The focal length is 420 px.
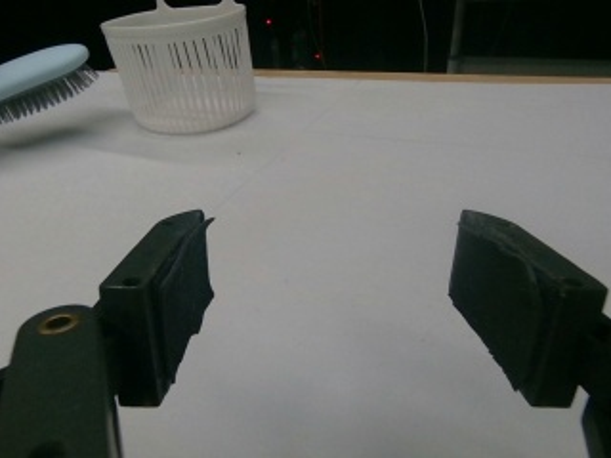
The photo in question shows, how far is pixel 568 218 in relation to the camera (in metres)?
0.228

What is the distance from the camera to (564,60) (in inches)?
57.17

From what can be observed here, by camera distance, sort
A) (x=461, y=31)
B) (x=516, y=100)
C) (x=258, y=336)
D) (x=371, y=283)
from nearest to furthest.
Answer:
(x=258, y=336) → (x=371, y=283) → (x=516, y=100) → (x=461, y=31)

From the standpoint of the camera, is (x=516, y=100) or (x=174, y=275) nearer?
(x=174, y=275)

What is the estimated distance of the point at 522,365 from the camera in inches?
3.11

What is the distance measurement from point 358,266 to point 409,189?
0.261 ft

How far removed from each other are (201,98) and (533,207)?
0.272 m

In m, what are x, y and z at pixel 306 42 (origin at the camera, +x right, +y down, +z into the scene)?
(0.003, -0.855, 1.900)

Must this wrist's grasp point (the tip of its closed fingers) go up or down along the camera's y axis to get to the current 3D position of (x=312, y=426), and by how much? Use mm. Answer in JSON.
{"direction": "down", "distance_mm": 63}

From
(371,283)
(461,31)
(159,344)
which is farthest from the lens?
(461,31)

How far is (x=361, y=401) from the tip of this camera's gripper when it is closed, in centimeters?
7.1

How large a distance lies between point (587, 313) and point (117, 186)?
31.0cm

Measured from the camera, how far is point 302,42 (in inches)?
75.32

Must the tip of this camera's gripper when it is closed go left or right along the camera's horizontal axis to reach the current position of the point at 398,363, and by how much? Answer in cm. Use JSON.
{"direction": "right", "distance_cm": 3.0}

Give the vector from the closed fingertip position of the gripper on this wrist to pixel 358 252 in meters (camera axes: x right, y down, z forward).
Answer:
(0.021, 0.006, 0.108)

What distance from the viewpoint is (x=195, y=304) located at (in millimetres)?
90

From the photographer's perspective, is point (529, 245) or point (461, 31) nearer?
point (529, 245)

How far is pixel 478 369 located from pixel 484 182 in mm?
144

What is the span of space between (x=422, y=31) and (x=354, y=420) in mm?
1663

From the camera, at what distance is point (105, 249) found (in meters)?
0.244

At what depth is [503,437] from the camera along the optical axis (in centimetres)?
13.7

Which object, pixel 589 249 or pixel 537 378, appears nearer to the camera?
pixel 537 378

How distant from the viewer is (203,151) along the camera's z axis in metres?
0.348

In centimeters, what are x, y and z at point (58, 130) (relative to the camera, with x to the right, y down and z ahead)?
(-25.9, -10.3, 42.6)

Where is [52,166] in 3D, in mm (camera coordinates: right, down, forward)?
(-219, -54, 352)

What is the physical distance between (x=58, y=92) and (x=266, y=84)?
219 mm

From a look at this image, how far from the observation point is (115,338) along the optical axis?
69mm
